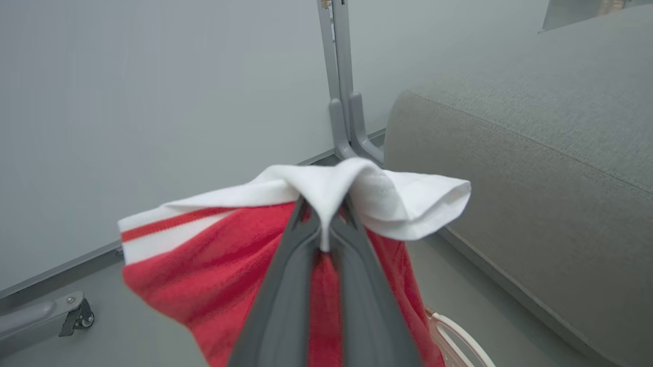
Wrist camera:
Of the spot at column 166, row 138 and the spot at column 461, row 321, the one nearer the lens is the spot at column 461, row 321.
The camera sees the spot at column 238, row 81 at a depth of 0.62 m.
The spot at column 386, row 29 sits 0.74 m from the camera.
